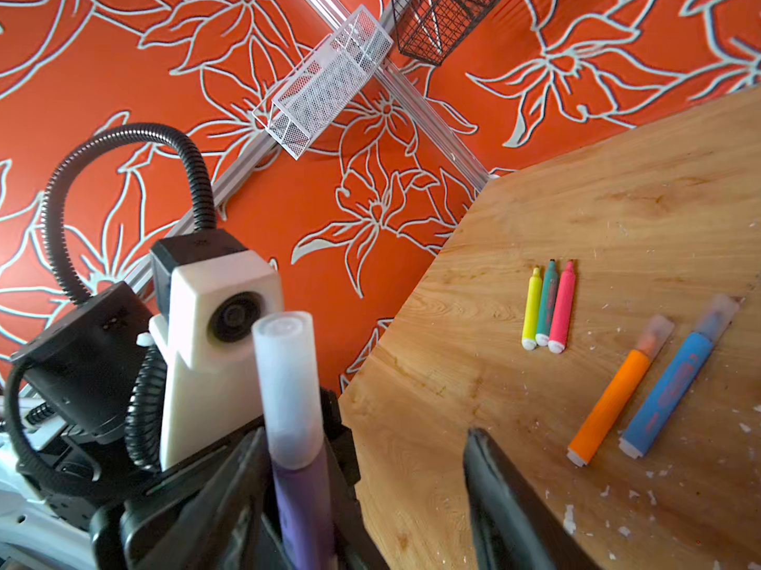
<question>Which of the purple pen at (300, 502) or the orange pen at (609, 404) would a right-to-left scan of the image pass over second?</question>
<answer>the purple pen</answer>
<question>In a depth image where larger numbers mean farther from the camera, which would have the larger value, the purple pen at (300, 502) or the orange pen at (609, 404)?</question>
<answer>the orange pen</answer>
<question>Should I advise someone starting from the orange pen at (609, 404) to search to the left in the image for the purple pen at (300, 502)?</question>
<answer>yes</answer>
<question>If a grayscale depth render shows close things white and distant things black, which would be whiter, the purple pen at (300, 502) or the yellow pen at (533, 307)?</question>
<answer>the purple pen</answer>
